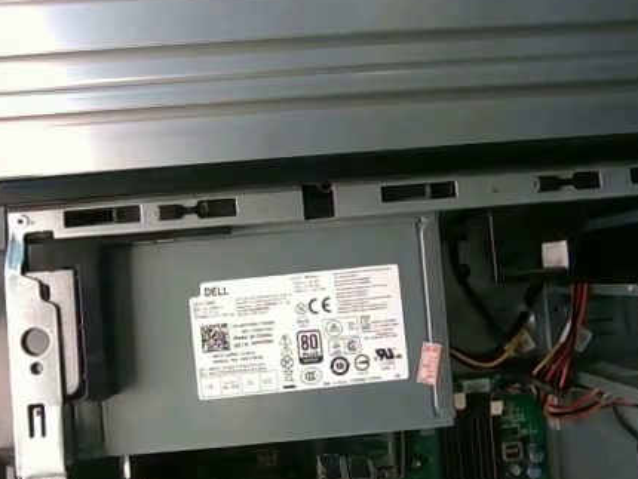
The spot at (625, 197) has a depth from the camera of 0.220 m.
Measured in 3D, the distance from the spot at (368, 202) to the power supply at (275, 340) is 0.060 m.
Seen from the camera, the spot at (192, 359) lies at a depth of 0.211 m.
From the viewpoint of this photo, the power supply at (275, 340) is 0.213 m away.
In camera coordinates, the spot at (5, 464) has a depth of 0.342 m.
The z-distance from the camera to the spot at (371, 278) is 0.217 m.
